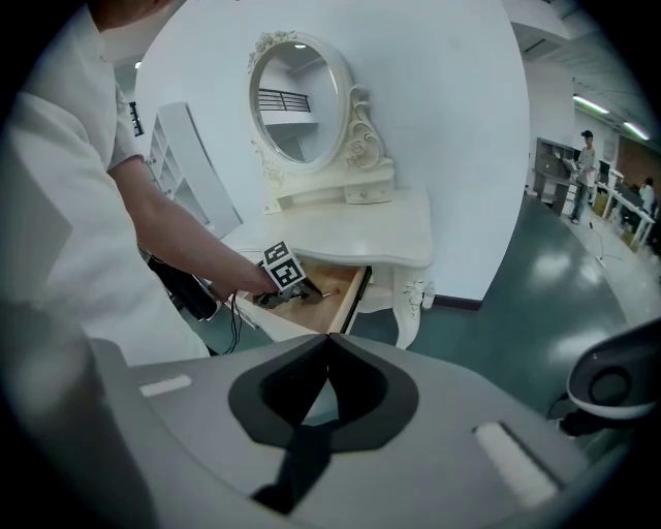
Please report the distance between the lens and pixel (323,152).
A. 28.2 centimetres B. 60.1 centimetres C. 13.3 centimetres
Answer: B
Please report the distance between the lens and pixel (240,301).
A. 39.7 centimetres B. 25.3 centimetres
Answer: A
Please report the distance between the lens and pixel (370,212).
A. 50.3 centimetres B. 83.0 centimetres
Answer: A
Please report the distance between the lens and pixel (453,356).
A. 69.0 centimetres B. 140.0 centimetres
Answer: A
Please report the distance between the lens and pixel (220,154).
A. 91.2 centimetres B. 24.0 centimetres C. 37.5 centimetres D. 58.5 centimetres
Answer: A
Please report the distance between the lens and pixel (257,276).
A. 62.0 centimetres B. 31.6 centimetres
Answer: B
